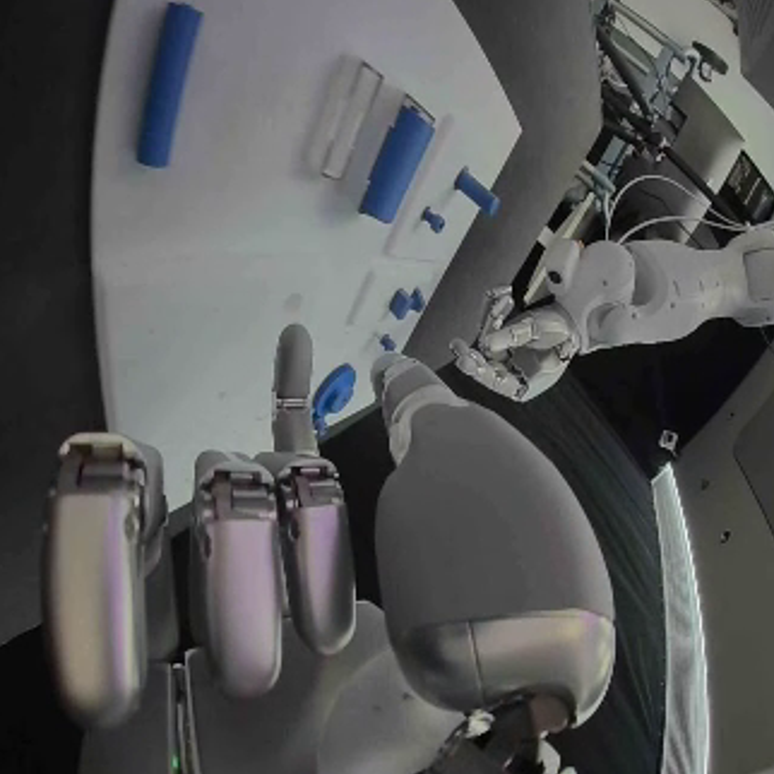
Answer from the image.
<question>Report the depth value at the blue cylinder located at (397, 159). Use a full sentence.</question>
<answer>From where the picture was taken, the blue cylinder located at (397, 159) is about 16.8 cm away.</answer>
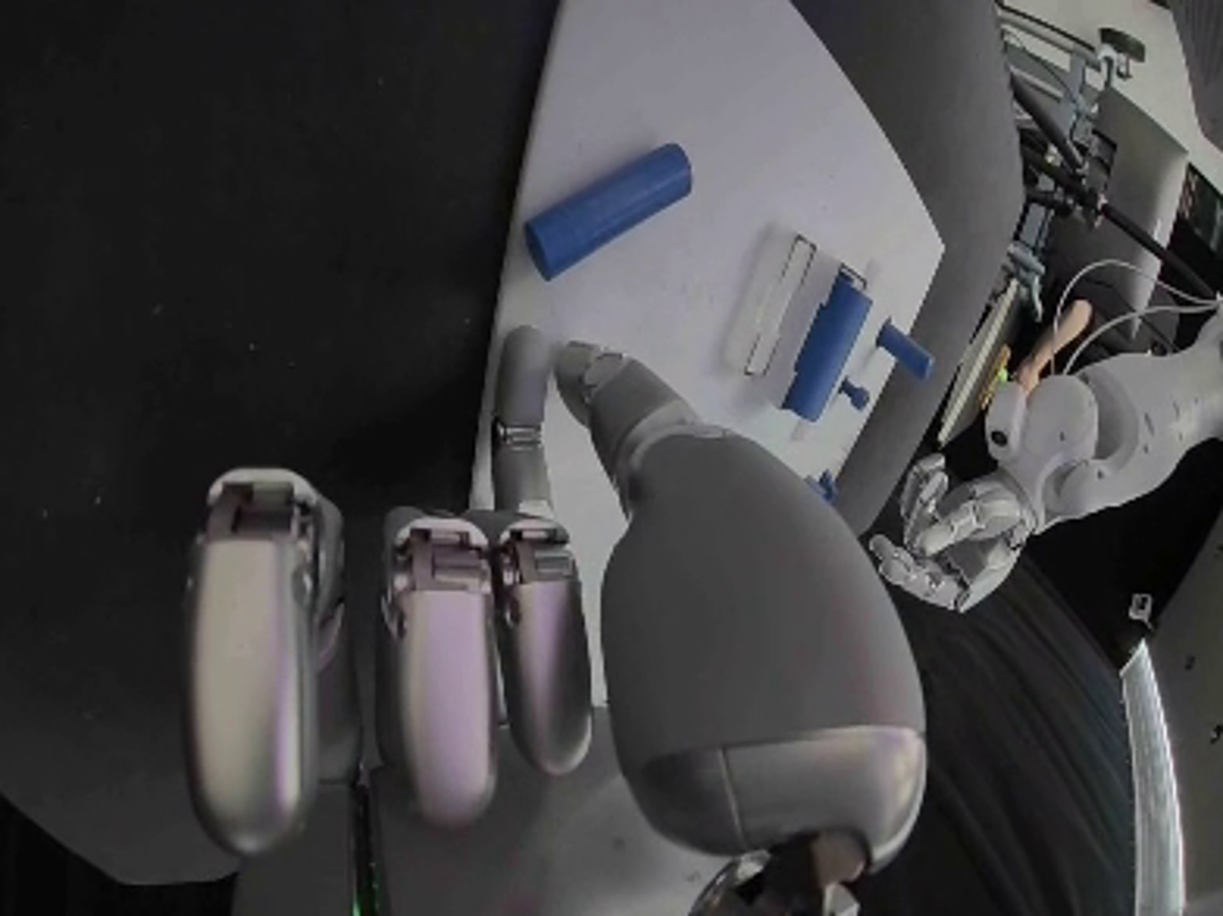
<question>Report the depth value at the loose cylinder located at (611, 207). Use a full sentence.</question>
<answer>From where the picture was taken, the loose cylinder located at (611, 207) is about 10.8 cm away.</answer>
